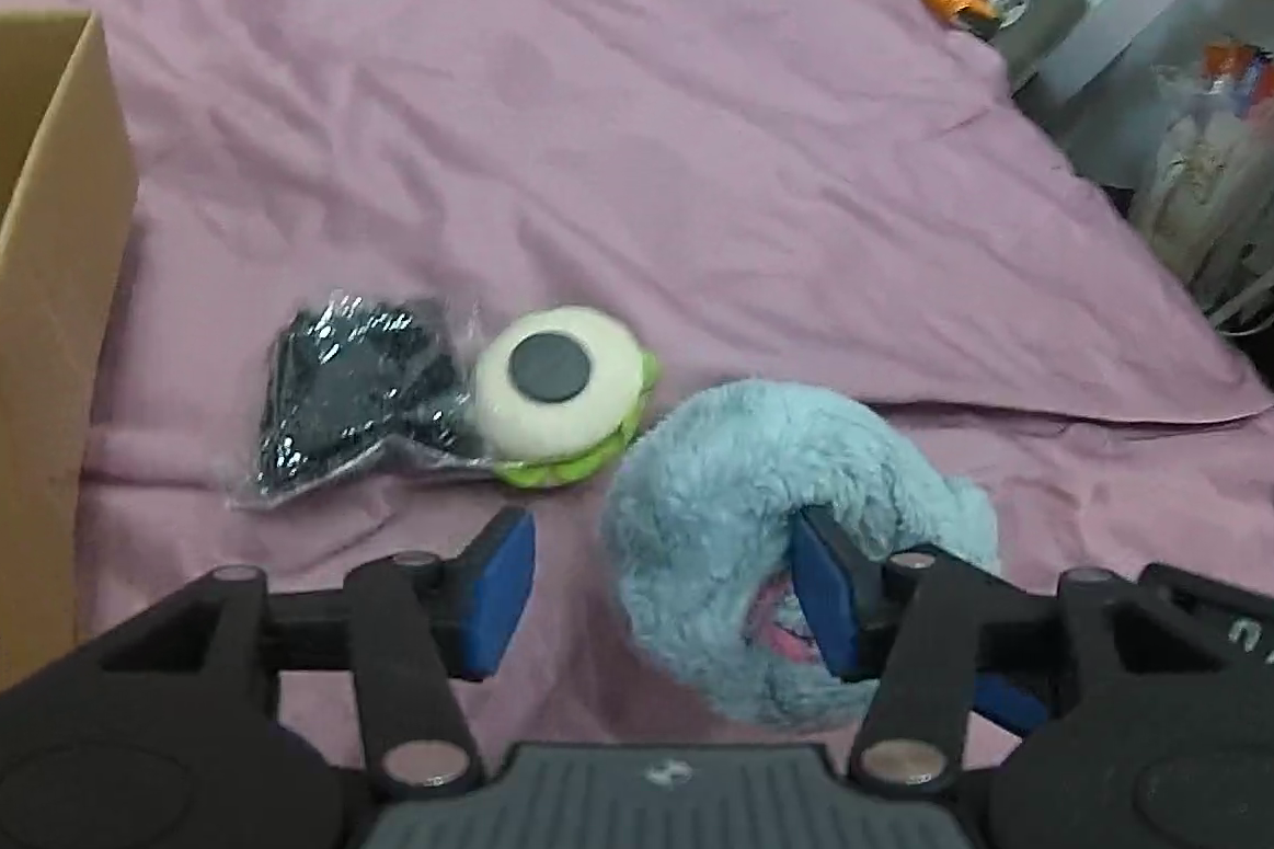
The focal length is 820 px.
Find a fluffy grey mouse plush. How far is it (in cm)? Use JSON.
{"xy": [703, 501], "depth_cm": 14.9}
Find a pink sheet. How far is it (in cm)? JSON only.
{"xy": [447, 31], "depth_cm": 33.6}
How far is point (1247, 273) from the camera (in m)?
0.723
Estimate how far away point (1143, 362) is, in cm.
39.4
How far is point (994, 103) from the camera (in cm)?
46.2
